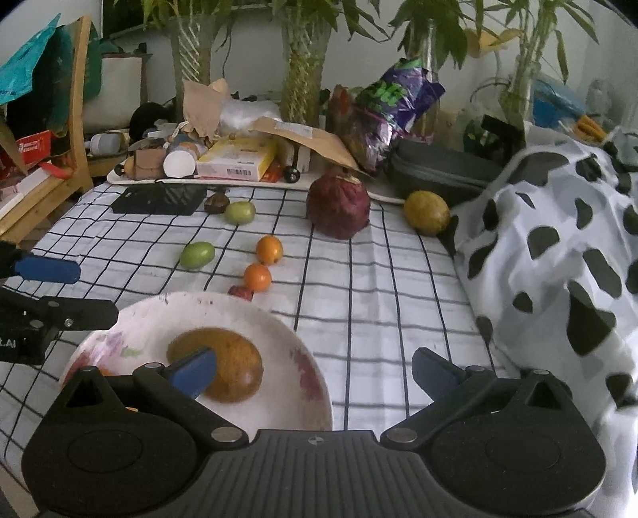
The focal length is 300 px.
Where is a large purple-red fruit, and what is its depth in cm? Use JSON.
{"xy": [338, 207], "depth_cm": 31.5}
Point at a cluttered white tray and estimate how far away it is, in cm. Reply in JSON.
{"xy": [255, 181], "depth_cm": 41.1}
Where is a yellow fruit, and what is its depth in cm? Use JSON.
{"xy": [427, 212], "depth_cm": 35.0}
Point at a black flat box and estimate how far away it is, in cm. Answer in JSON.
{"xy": [160, 199], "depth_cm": 37.9}
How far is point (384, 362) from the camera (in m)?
0.233
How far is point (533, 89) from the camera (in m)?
0.407
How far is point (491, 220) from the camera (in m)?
0.311
